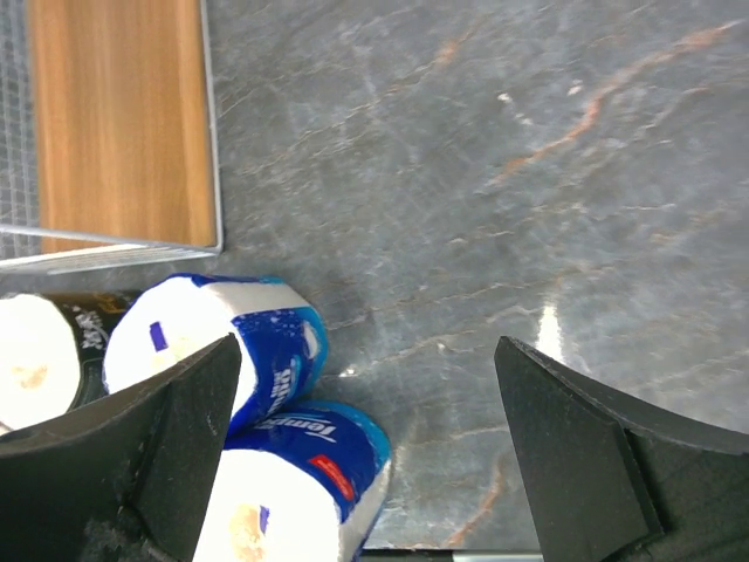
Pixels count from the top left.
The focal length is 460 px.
Q1. Compared to the plastic-wrapped roll seen at (x=55, y=334), is the blue-wrapped paper towel roll seen at (x=191, y=309) more to the left or to the right in this photo?
A1. right

Q2. Taking the blue-wrapped paper towel roll seen at (x=191, y=309) as the reference, is the wooden board seen at (x=121, y=104) closer or farther from the camera's point of view?
A2. farther

Q3. In the picture, does the path from the plastic-wrapped roll seen at (x=55, y=334) to the wooden board seen at (x=121, y=104) go down or up?
A3. up

Q4. In the image, does the wooden board seen at (x=121, y=104) appear up or down from the blue-wrapped paper towel roll seen at (x=191, y=309)?
A4. up

Q5. Gripper to the right of the wooden board seen at (x=121, y=104)?
A5. Yep

